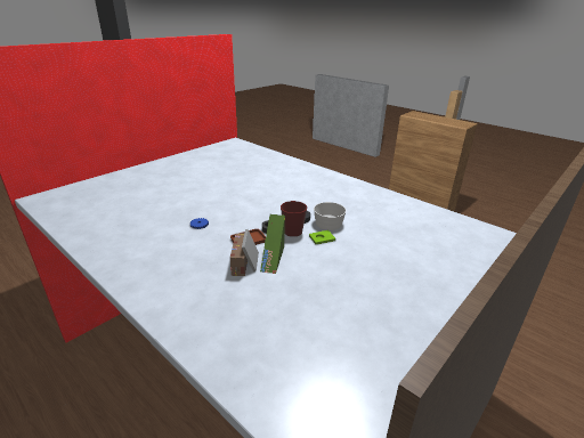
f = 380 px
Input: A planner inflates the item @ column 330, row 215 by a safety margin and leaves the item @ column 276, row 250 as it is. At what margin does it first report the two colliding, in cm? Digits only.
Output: 14.5
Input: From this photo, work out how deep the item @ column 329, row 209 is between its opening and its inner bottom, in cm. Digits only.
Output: 4.4
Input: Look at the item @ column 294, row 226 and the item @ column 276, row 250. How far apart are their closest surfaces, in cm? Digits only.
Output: 4.5
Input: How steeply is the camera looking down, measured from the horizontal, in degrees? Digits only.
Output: 30
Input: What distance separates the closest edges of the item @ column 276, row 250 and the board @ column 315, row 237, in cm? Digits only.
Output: 8.9
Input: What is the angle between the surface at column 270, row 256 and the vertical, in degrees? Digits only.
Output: 51
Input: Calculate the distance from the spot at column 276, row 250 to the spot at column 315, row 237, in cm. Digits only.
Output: 16.2
